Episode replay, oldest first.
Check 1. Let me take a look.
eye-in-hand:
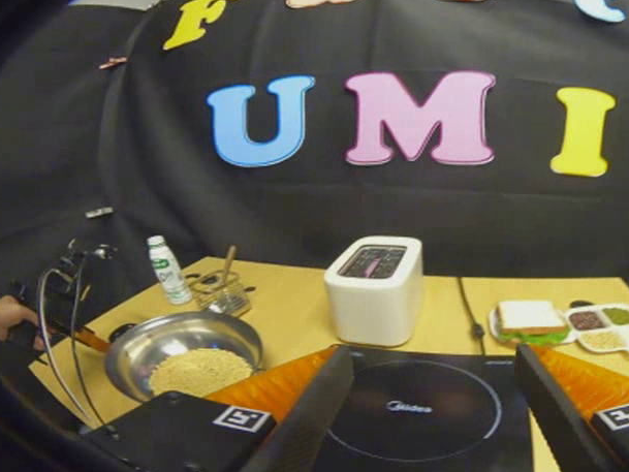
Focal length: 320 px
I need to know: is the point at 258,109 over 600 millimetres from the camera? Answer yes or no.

yes

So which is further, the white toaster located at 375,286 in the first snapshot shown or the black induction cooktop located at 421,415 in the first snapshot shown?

the white toaster

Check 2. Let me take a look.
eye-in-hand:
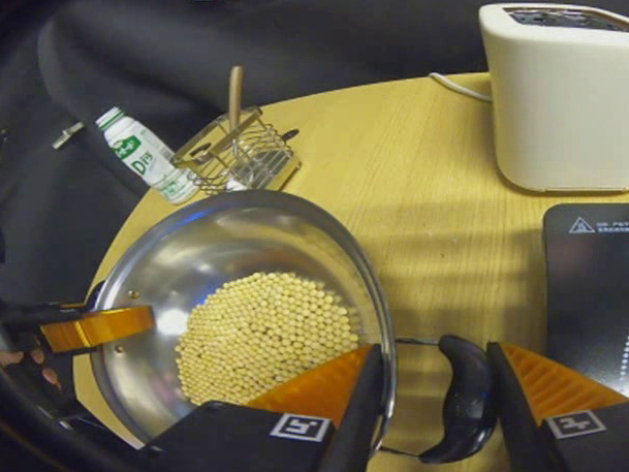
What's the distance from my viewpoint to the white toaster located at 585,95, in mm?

around 101 millimetres

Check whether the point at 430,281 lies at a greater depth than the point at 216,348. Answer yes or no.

no

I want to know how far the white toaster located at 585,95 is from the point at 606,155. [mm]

around 58 millimetres

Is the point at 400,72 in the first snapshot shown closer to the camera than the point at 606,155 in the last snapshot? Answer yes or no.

no

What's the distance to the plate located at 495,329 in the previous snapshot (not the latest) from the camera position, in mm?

around 421 millimetres

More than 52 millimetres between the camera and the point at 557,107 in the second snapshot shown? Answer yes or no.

yes

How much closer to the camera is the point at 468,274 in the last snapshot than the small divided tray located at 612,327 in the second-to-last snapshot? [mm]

150 millimetres

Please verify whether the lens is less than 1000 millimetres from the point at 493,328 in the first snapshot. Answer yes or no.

yes

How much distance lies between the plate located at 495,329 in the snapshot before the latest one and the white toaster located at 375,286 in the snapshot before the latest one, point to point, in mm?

around 222 millimetres

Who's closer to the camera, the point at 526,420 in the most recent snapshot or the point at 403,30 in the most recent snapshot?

the point at 526,420 in the most recent snapshot

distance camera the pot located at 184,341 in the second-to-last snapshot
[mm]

around 508 millimetres

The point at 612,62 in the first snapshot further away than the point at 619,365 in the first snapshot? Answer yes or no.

yes

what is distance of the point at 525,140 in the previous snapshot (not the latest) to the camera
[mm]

around 560 millimetres

